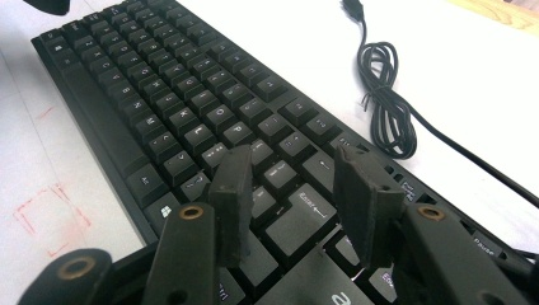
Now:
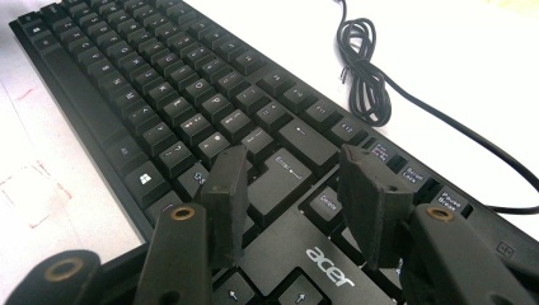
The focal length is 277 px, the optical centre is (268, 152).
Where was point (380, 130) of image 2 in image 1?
[404, 163]
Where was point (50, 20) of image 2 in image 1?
[71, 38]
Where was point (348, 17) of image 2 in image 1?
[369, 39]
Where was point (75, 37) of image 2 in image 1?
[96, 56]
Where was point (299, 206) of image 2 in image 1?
[324, 246]
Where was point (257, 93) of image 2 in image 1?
[279, 122]
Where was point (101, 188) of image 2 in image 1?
[119, 216]
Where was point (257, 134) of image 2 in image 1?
[280, 167]
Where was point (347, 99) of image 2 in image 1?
[369, 128]
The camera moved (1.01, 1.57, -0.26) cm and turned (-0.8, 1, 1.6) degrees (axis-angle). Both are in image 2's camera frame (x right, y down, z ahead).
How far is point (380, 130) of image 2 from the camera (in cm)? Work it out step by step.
Match in image 1: (404, 163)
Lens distortion: small
Without the rotation = (404, 163) rotated by (0.8, -1, -1.6) degrees = (398, 155)
Disparity in y = 155 - 130 = 25 px
Pixels from centre = 155 - 152 = 3 px
Depth = (focal length × move down - pixels from centre × move ahead) / disparity = (277 × 1.57 - 3 × (-0.26)) / 25 = (434.89 - (-0.78)) / 25 = 435.67 / 25 = 17.4 cm
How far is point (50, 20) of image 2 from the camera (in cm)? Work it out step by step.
Match in image 1: (71, 38)
Lens distortion: small
Without the rotation = (71, 38) rotated by (0.8, -1, -1.6) degrees = (59, 38)
Disparity in y = 38 - 20 = 18 px
Pixels from centre = 38 - 152 = -114 px
Depth = (focal length × move down - pixels from centre × move ahead) / disparity = (277 × 1.57 - (-114) × (-0.26)) / 18 = (434.89 - 29.64) / 18 = 405.25 / 18 = 22.5 cm
